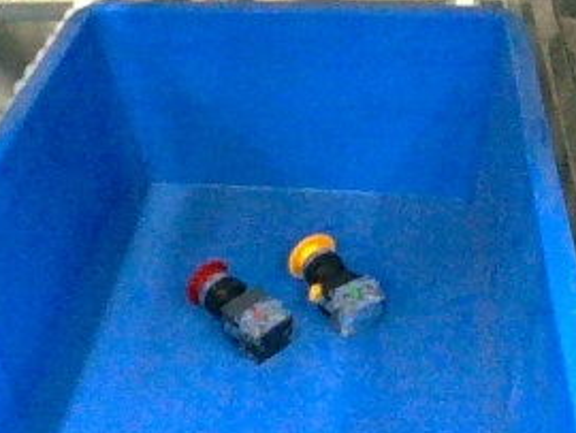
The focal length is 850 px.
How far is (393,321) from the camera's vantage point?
61.3 centimetres

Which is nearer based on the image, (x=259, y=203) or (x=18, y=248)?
(x=18, y=248)

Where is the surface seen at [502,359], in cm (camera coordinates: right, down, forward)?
(13.7, 9.2, 54.1)

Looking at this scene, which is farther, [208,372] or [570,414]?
[208,372]

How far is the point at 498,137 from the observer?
633 millimetres

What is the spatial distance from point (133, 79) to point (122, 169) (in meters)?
0.07

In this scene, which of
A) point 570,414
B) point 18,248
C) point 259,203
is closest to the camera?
point 570,414

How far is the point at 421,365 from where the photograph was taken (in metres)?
0.57

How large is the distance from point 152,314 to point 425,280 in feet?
0.68

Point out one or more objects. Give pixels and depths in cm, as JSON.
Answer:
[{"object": "red button", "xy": [235, 306], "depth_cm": 58.7}, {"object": "yellow button", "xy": [333, 284], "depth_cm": 60.7}]

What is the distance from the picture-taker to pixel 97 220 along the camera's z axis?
2.151 ft

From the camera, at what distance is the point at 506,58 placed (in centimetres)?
63.7

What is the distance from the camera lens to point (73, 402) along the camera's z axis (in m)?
0.55

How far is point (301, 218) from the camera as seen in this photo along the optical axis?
72.2cm

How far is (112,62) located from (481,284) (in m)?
0.35

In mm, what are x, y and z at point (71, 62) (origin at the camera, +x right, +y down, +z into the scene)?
(-160, -112, 638)

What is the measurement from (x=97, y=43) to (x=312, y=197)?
0.719 feet

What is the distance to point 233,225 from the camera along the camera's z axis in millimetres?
717
